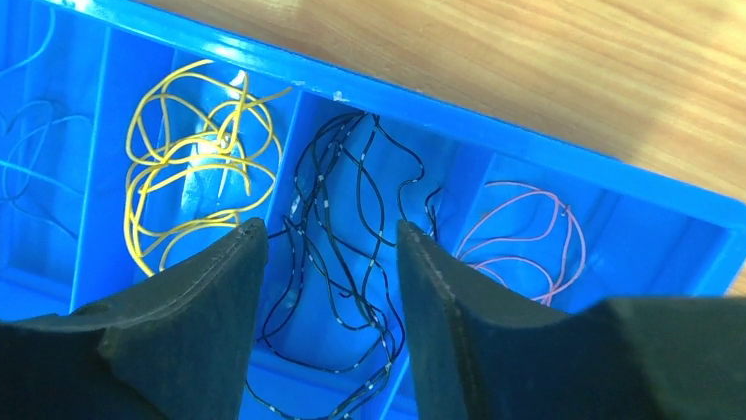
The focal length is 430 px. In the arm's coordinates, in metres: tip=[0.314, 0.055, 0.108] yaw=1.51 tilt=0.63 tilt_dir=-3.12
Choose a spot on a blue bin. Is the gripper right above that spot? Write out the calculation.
Blue bin: at (50, 45)
Going straight down, the gripper lands at: (348, 168)
Gap right in the image: about -0.165 m
Gap up in the image: about 0.069 m
Image right, in the arm's axes = (cos(yaw), sin(yaw)) = (cos(1.51), sin(1.51)) = (0.061, 0.998)
Image up, in the arm's axes = (-sin(yaw), cos(yaw)) = (-0.998, 0.061)
Move = gap right * image right + gap up * image up = -0.165 * (0.061, 0.998) + 0.069 * (-0.998, 0.061) = (-0.079, -0.160) m
New position = tip + move = (0.314, 0.055) + (-0.079, -0.160) = (0.235, -0.105) m
Distance to move = sqrt((-0.079)^2 + (-0.160)^2) = 0.178 m
Lined up (within 0.02 m)? 0.178 >= 0.02, so no
